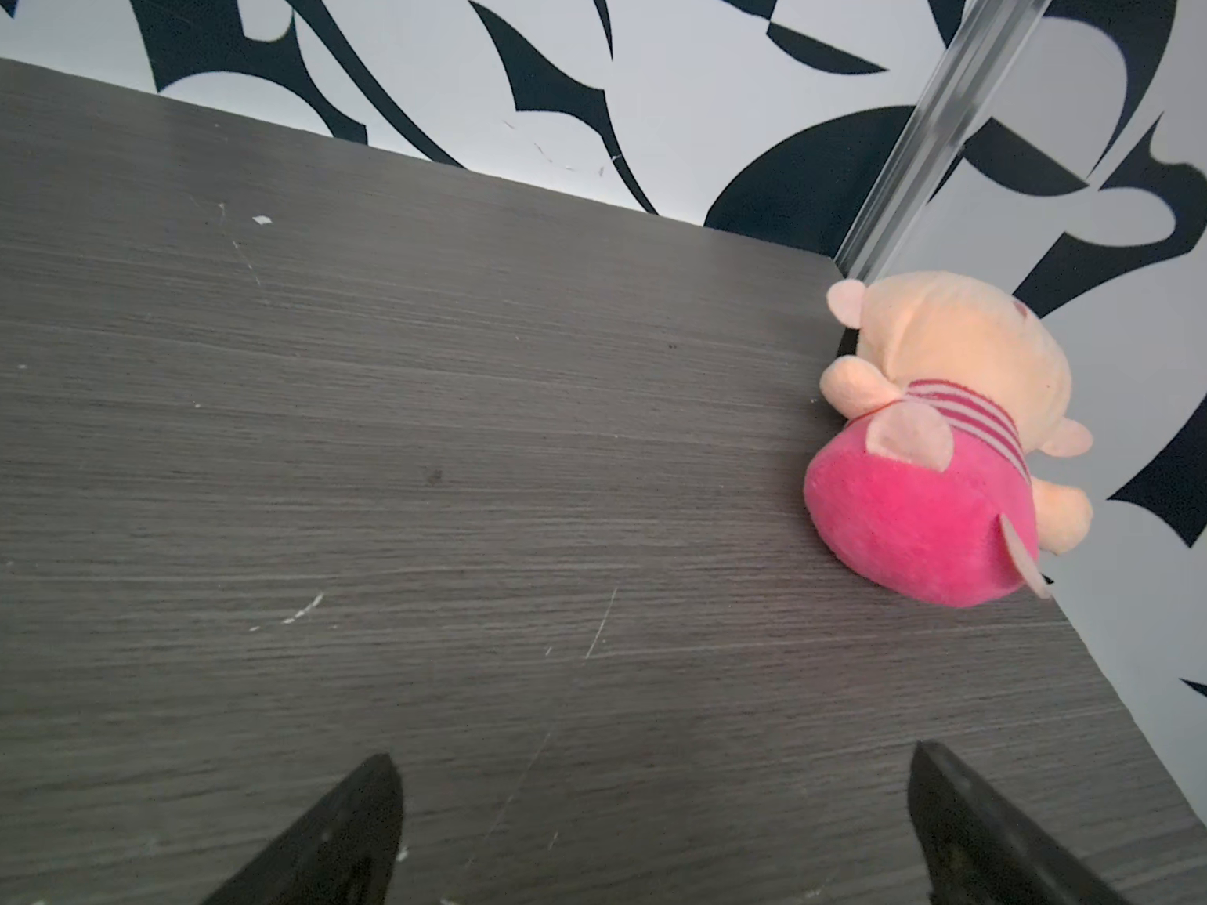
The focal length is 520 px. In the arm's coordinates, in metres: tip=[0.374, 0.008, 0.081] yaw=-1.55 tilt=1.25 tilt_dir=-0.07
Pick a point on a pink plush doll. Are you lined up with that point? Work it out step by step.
Pink plush doll: pixel (941, 448)
Where the gripper would land if lowered vertically: (586, 855)
Offset right in the image ≈ 0.110 m
Offset up in the image ≈ 0.108 m
Image right, in the arm's axes = (cos(yaw), sin(yaw)) = (cos(-1.55), sin(-1.55)) = (0.021, -1.000)
Image up, in the arm's axes = (-sin(yaw), cos(yaw)) = (1.000, 0.021)
Move = offset right × image right + offset up × image up = 0.110 × (0.021, -1.000) + 0.108 × (1.000, 0.021) = (0.110, -0.108) m
Target = tip + move = (0.374, 0.008) + (0.110, -0.108) = (0.484, -0.100) m
Length of the move = √(0.110² + (-0.108)²) = 0.154 m
Lined up (within 0.02 m)? 0.154 ≥ 0.02, so no
